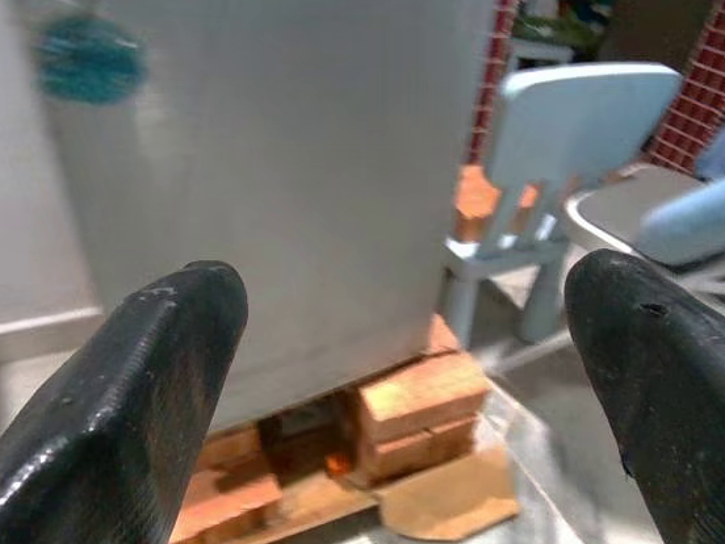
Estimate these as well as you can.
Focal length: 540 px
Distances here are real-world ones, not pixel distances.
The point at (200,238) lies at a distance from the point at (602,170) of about 0.715 m.
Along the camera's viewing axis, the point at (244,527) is 0.796 m out.
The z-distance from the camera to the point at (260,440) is 0.935 m.
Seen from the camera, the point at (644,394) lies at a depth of 0.076 m.
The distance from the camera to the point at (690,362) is 0.067 m.
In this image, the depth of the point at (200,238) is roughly 0.539 m.
